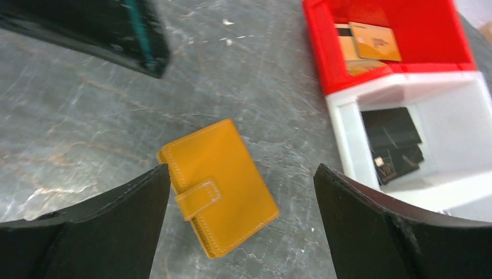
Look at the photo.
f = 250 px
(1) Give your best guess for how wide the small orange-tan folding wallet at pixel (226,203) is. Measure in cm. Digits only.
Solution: 7.6
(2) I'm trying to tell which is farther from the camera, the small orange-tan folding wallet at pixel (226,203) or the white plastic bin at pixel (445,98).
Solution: white plastic bin
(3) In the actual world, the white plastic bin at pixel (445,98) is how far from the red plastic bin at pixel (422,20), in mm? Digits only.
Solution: 108
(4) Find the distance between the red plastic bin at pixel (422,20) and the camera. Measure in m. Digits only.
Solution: 0.328
